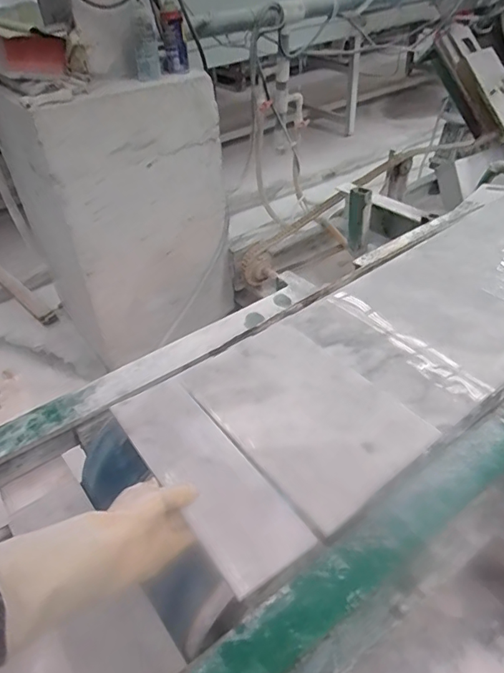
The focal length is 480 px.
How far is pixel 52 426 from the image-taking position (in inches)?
27.19

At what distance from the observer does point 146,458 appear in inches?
23.13

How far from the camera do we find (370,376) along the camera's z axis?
0.670 metres

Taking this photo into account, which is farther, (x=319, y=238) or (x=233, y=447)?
(x=319, y=238)

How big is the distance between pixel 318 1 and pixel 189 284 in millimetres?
1138

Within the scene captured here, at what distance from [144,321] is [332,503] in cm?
132.7

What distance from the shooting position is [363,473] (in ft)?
1.832

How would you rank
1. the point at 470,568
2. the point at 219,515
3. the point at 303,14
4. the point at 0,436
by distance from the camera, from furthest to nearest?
the point at 303,14 → the point at 470,568 → the point at 0,436 → the point at 219,515

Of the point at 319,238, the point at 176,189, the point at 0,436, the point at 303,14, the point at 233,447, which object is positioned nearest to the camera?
the point at 233,447

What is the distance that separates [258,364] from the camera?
2.304ft

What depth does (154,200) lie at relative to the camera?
145.2cm

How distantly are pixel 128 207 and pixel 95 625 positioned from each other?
45.11 inches

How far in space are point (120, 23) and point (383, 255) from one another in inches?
37.25

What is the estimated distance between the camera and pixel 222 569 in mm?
491

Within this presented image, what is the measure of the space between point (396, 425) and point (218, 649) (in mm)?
317

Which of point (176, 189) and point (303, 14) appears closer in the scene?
point (176, 189)

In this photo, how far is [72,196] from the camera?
4.440 feet

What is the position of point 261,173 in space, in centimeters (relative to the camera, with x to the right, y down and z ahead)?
(4.6, -83.4, 247.8)

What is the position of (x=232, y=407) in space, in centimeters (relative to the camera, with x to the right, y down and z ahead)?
(-2.6, 9.5, 64.6)

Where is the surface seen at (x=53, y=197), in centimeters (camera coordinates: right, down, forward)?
(-57.5, -40.2, 139.6)

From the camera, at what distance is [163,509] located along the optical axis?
1.600 feet

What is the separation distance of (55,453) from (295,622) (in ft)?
1.436

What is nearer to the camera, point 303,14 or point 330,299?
point 330,299
